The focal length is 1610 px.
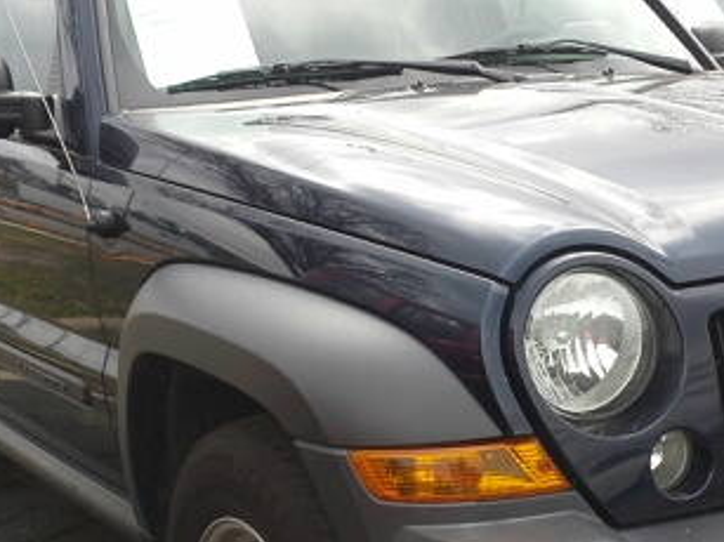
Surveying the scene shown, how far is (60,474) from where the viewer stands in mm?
3731

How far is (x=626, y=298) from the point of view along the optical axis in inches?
95.2

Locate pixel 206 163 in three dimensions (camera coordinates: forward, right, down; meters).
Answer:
(3.00, -0.28, -0.20)

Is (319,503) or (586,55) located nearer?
(319,503)

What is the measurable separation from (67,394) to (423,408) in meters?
1.47

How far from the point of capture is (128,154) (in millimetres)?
3279

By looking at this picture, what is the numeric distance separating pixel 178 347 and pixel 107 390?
0.55 m

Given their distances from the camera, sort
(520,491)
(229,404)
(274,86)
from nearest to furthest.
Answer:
(520,491) → (229,404) → (274,86)

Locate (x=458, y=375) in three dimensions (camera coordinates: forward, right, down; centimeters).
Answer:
(234, 14, 15)

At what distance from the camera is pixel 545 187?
2.63 metres

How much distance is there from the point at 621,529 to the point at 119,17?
1.78 m

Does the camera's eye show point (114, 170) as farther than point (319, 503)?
Yes

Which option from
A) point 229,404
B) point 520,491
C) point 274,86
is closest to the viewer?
point 520,491

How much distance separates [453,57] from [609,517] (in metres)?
1.69

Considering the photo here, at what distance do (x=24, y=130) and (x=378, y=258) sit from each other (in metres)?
1.34

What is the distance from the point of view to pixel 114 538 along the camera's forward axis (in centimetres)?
480

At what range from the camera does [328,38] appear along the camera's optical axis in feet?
12.2

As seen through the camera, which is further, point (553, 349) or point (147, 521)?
point (147, 521)

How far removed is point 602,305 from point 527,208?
207 millimetres

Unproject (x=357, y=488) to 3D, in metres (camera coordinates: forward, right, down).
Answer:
(2.37, -0.01, 0.32)

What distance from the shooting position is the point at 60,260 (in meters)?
3.53

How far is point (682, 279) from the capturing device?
2436 millimetres

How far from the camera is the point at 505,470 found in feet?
7.60
